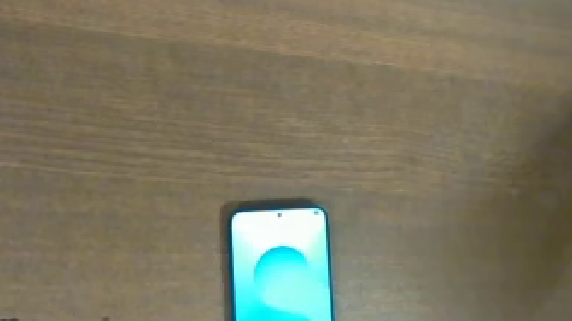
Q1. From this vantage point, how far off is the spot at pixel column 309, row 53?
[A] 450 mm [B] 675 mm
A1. [A] 450 mm

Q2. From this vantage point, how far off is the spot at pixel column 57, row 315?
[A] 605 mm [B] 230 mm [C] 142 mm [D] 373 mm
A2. [D] 373 mm

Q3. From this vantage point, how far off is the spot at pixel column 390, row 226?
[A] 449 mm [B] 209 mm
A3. [A] 449 mm

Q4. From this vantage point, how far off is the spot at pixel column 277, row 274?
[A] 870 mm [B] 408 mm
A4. [B] 408 mm

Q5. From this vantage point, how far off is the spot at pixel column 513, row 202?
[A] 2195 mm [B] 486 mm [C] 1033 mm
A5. [B] 486 mm

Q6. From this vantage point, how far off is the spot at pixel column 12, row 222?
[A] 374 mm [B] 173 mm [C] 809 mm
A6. [A] 374 mm

